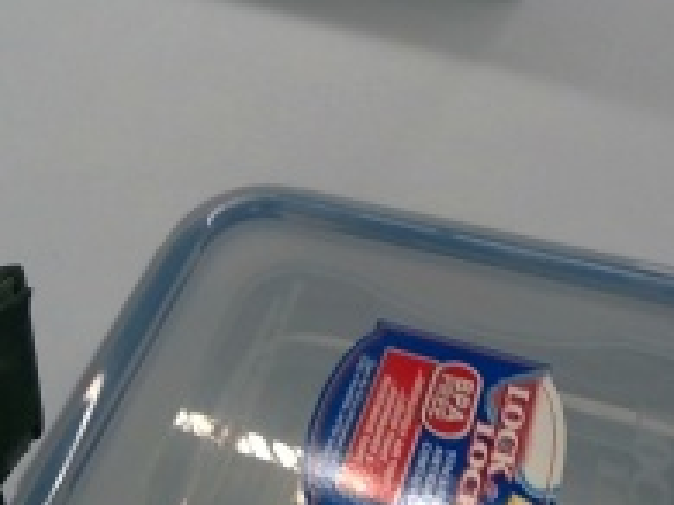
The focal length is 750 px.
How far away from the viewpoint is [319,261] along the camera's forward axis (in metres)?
0.207

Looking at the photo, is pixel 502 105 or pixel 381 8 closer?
pixel 502 105

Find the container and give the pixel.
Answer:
(437, 437)

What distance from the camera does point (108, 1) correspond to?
0.286m

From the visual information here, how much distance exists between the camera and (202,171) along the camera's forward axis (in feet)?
0.755

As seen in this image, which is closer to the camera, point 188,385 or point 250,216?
point 188,385

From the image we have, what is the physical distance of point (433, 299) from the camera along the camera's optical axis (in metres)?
0.197

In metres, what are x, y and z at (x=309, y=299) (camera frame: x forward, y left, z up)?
(0.200, 0.007, -0.012)

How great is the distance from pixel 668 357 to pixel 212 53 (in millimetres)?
177

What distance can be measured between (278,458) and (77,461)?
0.157 feet

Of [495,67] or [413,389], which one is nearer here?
[413,389]

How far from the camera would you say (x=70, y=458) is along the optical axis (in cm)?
17.7

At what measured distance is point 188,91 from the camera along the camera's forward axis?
253 millimetres

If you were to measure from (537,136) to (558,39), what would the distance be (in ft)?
0.157

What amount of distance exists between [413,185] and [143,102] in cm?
9.7

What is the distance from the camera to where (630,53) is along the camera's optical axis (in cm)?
24.9

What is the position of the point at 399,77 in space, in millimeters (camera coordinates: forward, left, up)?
(250, -21, 58)

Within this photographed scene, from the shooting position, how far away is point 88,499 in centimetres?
17.1
